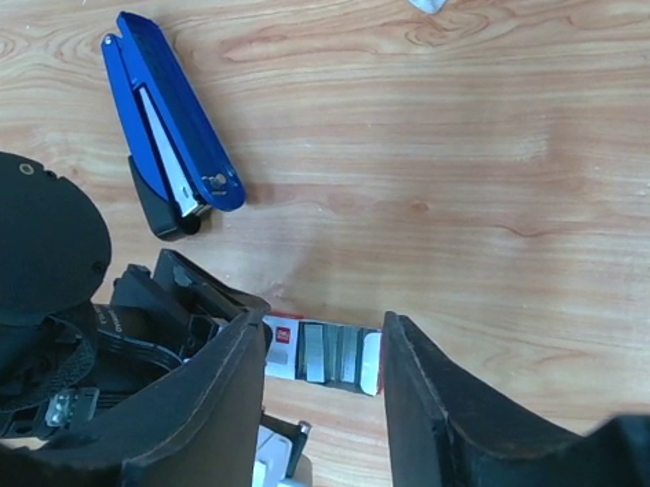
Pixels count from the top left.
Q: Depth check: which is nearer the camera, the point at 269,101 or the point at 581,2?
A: point at 581,2
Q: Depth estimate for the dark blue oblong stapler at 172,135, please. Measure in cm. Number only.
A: 37.0
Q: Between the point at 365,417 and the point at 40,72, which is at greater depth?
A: point at 40,72
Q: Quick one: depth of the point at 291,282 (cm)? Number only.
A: 37.9
